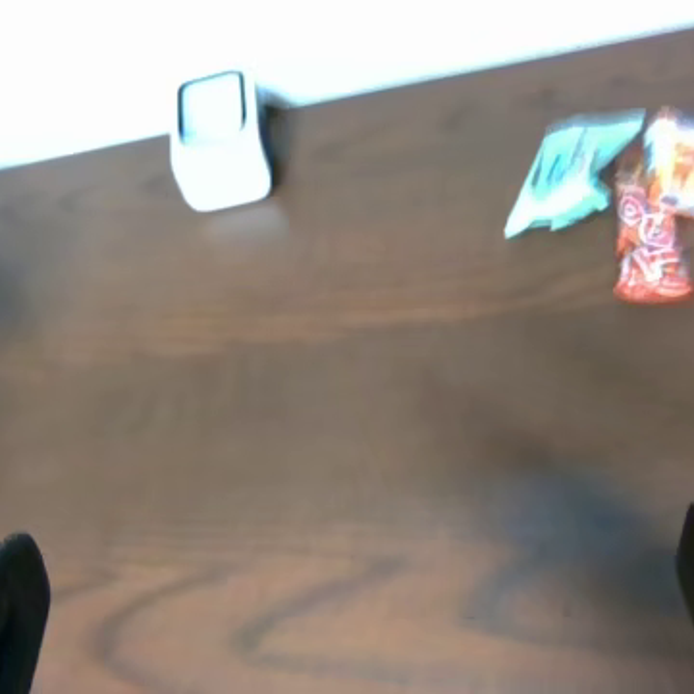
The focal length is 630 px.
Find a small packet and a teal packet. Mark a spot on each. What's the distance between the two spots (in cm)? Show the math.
Small packet: at (687, 170), depth ≈ 46.2 cm
Teal packet: at (563, 193), depth ≈ 48.2 cm
Offset across the image ≈ 8.6 cm
Depth offset = 48.2 - 46.2 = 2.0 cm
Total distance = sqrt(offset across the image^2 + depth offset^2) = sqrt(8.6^2 + 2.0^2) = 8.8 cm
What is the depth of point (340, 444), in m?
0.44
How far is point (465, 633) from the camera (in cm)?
34.7
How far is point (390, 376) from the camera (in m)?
0.46
